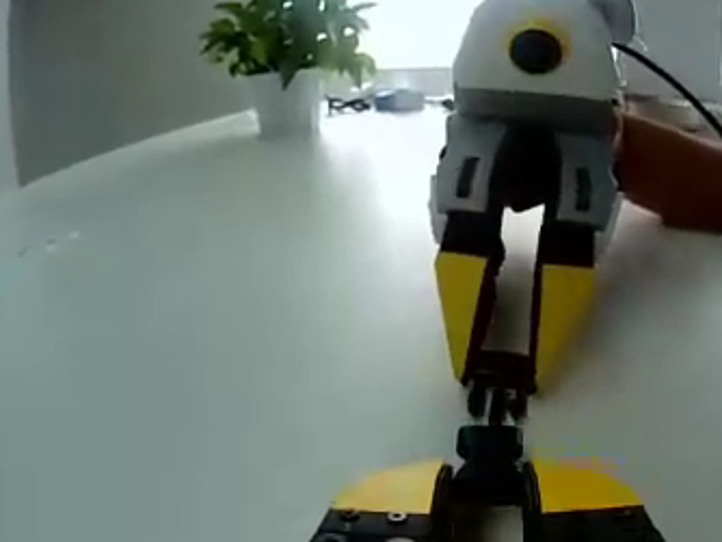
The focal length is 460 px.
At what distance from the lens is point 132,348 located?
21.6cm

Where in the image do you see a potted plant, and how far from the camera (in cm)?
[288,50], 77.1 cm

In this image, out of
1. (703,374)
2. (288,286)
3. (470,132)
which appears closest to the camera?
(703,374)

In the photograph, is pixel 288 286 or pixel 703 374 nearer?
pixel 703 374

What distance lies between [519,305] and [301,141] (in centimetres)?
62.2

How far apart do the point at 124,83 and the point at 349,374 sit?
9.587ft

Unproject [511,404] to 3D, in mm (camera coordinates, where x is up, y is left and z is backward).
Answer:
(-49, -52, -153)

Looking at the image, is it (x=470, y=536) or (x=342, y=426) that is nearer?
(x=470, y=536)

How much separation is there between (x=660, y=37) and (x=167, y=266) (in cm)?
236.2

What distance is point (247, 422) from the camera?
0.540ft

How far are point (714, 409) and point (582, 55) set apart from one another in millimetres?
156

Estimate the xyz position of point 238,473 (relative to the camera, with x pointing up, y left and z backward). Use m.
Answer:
(-0.067, 0.044, -0.141)

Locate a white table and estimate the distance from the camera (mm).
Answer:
(87, 357), 209 mm

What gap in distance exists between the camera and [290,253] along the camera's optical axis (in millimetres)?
308

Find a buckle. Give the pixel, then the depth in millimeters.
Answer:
[498,400], 153 millimeters

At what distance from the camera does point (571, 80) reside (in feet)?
0.546

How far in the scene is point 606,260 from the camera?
256 millimetres

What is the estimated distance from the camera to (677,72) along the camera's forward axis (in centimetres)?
171.2

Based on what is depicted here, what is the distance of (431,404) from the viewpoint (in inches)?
6.43

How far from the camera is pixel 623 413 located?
0.140m
